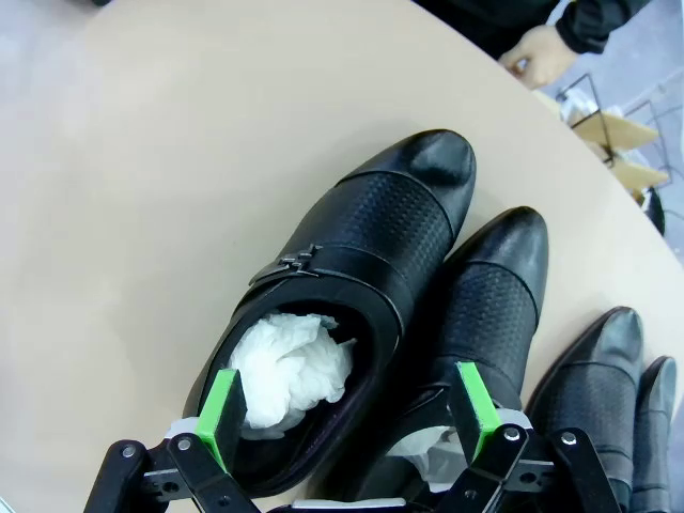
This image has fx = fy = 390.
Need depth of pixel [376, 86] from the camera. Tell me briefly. 292 mm from the camera.
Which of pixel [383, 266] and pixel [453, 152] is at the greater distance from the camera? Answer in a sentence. It would be pixel [453, 152].
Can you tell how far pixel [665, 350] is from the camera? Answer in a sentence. I'd estimate 311 mm.
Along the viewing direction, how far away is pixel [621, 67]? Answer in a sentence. Its depth is about 1279 mm.
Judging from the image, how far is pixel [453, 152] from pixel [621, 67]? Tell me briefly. Roughly 1781 mm in a straight line.
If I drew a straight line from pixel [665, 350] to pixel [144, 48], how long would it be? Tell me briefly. approx 593 mm
